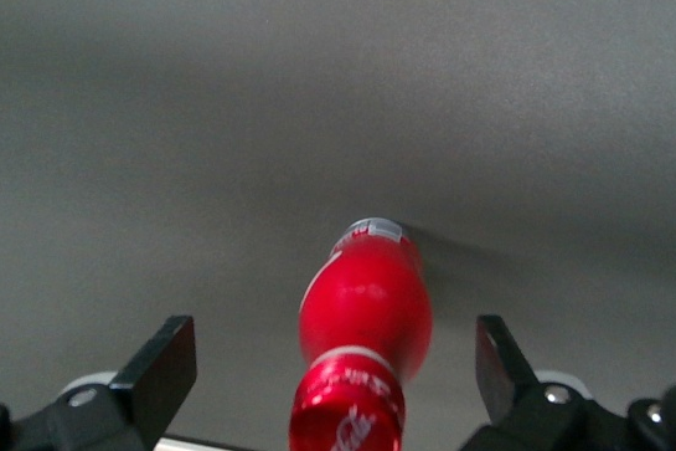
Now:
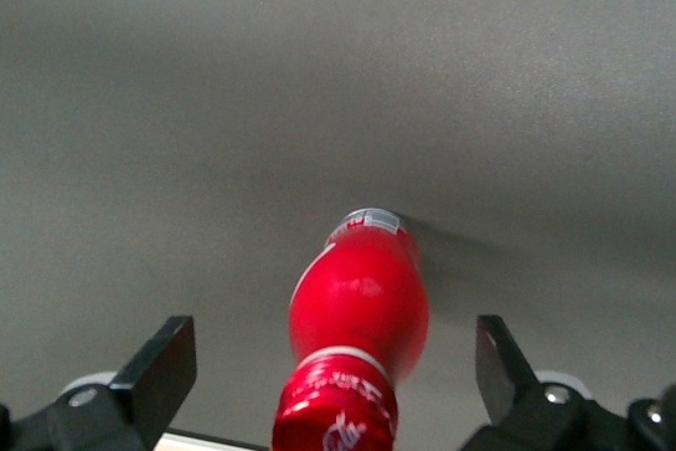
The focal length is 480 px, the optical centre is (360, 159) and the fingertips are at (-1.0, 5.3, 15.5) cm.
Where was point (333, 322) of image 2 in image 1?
[342, 324]
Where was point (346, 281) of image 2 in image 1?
[353, 286]
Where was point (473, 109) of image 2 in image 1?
[472, 122]
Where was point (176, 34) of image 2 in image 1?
[185, 51]
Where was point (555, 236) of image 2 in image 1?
[554, 243]
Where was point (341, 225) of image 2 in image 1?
[346, 234]
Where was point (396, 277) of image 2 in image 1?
[400, 283]
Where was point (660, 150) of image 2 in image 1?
[653, 159]
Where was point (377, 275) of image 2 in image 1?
[382, 281]
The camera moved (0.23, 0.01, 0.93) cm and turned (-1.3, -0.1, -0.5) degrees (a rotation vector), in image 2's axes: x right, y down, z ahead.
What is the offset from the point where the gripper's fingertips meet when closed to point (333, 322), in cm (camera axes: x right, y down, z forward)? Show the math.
Match in image 1: (342, 324)
Lens distortion: small
Corrected for the turn = (342, 324) rotated by (1.3, 0.1, 0.5) degrees = (342, 312)
Disparity in y = 312 - 322 = -10 px
Pixels from centre = 312 - 159 = 153 px
Depth = (focal length * move down - pixels from centre * move ahead) / disparity = (480 * 0.01 - 153 * 0.93) / (-10) = (4.8 - 142.29) / (-10) = -137.49 / (-10) = 13.7 cm
Right of the camera = (x - centre x) * depth / focal length = (333 - 360) * 13.7 / 480 = -0.8 cm
Down from the camera = (y - centre y) * depth / focal length = (322 - 159) * 13.7 / 480 = 4.7 cm
From the fingertips = (right, down, depth) - fingertips = (-0.8, 4.7, 13.7) - (-1.0, 5.3, 15.5) = (0.2, -0.6, -1.8) cm
Between the fingers? yes
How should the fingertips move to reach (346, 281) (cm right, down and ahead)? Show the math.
Match in image 1: (353, 286)
Lens distortion: small
Corrected for the turn = (353, 286) rotated by (1.3, 0.1, 0.5) degrees = (353, 274)
Disparity in x = 353 - 346 = 7 px, too small to triangulate
Estimated depth ≈ 14.7 cm
Right of the camera = (x - centre x) * depth / focal length = (346 - 360) * 14.7 / 480 = -0.4 cm
Down from the camera = (y - centre y) * depth / focal length = (281 - 159) * 14.7 / 480 = 3.7 cm
From the fingertips = (right, down, depth) - fingertips = (-0.4, 3.7, 14.7) - (-1.0, 5.3, 15.5) = (0.6, -1.6, -0.8) cm
Between the fingers? maybe
